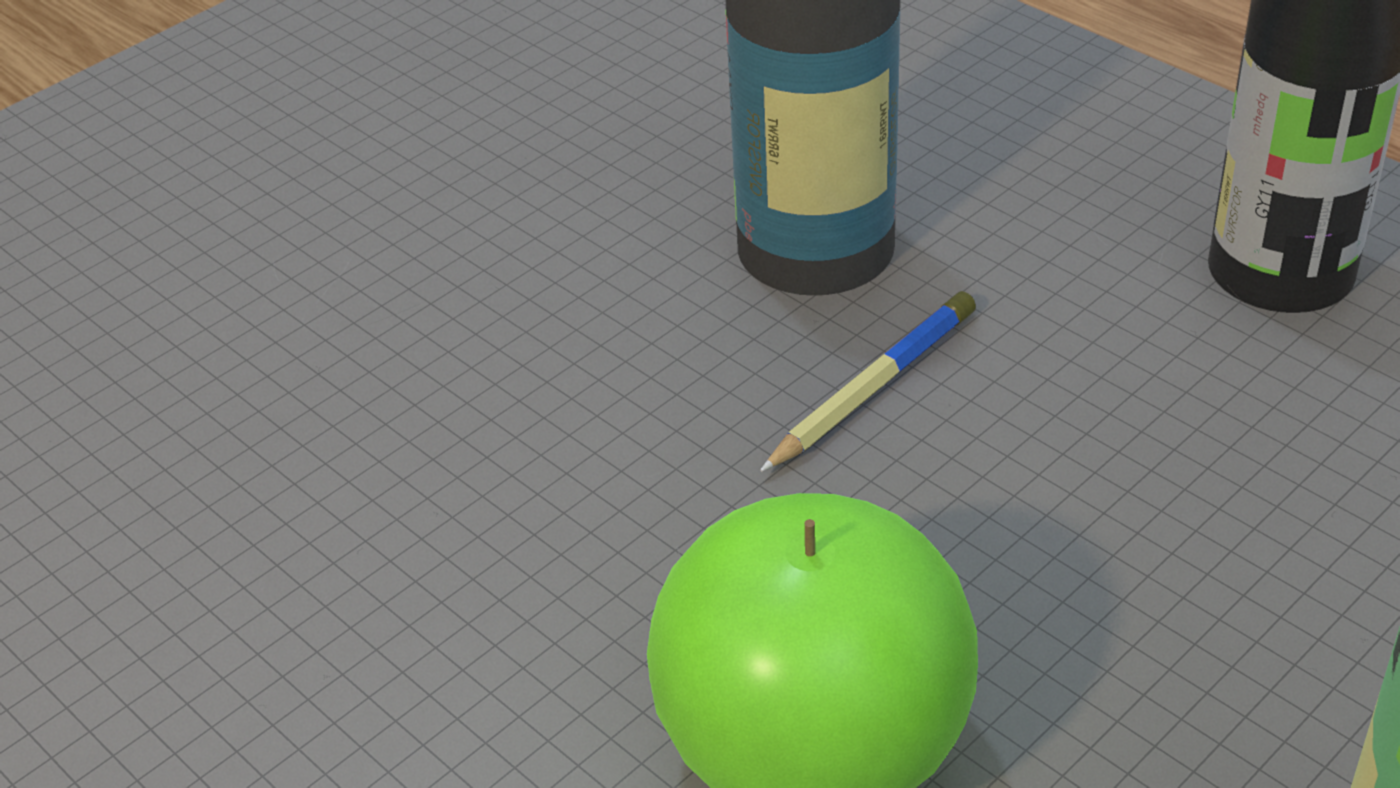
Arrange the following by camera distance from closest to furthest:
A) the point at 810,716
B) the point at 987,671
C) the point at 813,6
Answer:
the point at 810,716
the point at 987,671
the point at 813,6

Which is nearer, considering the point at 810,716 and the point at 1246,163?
the point at 810,716

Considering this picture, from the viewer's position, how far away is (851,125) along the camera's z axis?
1.938 feet

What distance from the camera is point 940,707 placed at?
1.461 ft

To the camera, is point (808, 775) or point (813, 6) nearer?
point (808, 775)

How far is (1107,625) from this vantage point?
1.720 feet

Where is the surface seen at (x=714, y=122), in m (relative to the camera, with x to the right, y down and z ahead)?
(0.005, -0.102, 0.712)

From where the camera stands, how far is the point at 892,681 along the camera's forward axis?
0.436 meters

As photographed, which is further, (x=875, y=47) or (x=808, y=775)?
(x=875, y=47)

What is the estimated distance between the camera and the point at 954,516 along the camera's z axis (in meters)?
0.557

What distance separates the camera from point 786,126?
59.1cm

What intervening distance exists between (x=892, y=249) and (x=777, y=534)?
0.213 metres

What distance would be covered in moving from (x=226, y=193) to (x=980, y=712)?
0.350 m

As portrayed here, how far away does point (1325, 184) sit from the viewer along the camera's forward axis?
58.1 cm

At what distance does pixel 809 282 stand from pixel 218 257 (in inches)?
8.22

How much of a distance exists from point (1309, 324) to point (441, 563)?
0.287 meters

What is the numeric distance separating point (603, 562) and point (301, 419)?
119mm

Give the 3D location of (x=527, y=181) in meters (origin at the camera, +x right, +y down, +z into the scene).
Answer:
(-0.063, -0.077, 0.691)

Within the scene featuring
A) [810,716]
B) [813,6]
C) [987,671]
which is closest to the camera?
[810,716]

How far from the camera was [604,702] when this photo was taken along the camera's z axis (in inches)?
20.23

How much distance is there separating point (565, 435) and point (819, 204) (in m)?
0.110

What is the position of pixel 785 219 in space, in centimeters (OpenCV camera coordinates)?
(2.8, -5.7, 61.6)

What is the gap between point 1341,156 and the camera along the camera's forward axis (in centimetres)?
57.4
